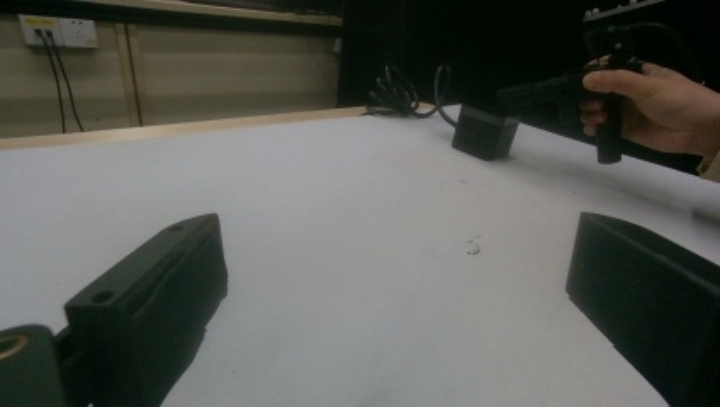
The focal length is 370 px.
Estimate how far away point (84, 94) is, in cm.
119.2
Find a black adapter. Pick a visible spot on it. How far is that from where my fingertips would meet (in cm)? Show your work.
Where the fingertips would meet: pixel (393, 224), depth ≈ 11.2 cm
Black adapter: pixel (483, 138), depth ≈ 44.3 cm
Forward = object depth − fingertip depth = 44.3 − 11.2 = 33.1 cm
Right of the fingertips ≈ 14.0 cm
Down from the fingertips ≈ -8.5 cm
Straight-line distance = √(forward² + right² + down²) = √(33.1² + 14.0² + (-8.5)²) = 36.9 cm
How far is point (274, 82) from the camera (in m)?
1.683
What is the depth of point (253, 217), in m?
0.271
